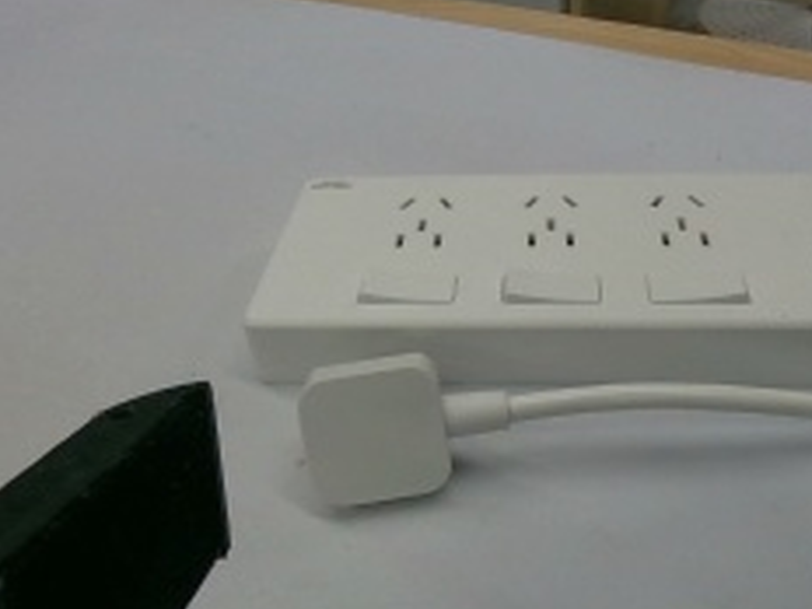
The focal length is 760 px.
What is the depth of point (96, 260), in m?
0.293
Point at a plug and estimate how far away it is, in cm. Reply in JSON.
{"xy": [372, 432], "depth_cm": 19.2}
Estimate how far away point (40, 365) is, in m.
0.249
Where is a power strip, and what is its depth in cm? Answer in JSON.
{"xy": [551, 278], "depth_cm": 23.3}
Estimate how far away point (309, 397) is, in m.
0.188
